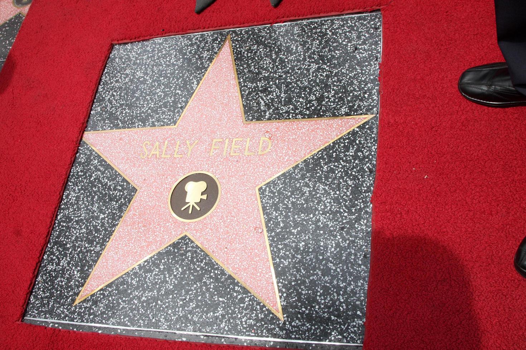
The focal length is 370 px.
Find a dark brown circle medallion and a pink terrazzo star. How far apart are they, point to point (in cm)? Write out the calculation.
Dark brown circle medallion: at (194, 196), depth: about 93.9 cm
Pink terrazzo star: at (220, 160), depth: about 96.5 cm
Gap across the image: about 11.2 cm
Depth gap = 96.5 - 93.9 = 2.6 cm
Distance = sqrt(gap across the image^2 + depth gap^2) = sqrt(11.2^2 + 2.6^2) = 11.5 cm
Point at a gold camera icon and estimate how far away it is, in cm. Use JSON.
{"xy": [194, 194], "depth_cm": 94.1}
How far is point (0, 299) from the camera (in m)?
0.977
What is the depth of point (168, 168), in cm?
99.2
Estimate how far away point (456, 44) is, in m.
0.945
